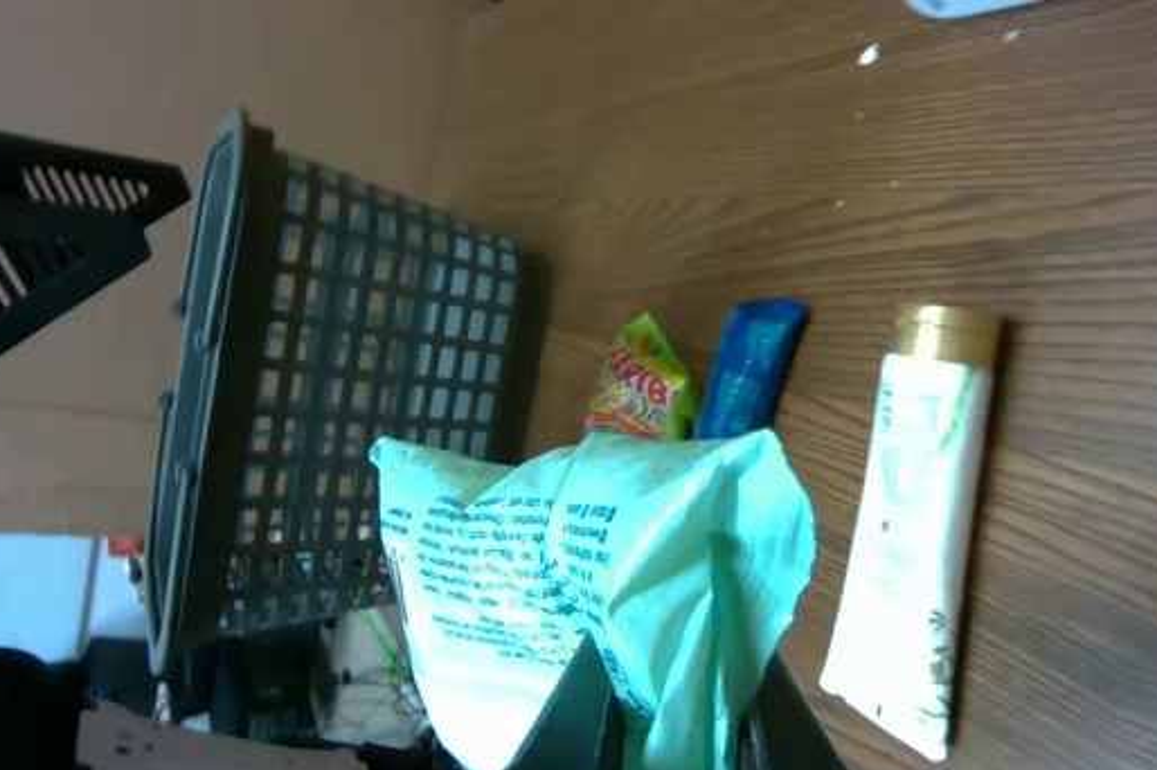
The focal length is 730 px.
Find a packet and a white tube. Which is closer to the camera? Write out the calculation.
Packet: at (647, 395), depth ≈ 51.2 cm
White tube: at (892, 645), depth ≈ 35.4 cm
Compare the depths: 35.4 < 51.2
Closer: white tube
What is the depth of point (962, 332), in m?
0.328
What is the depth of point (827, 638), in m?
0.412
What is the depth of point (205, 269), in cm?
66.0
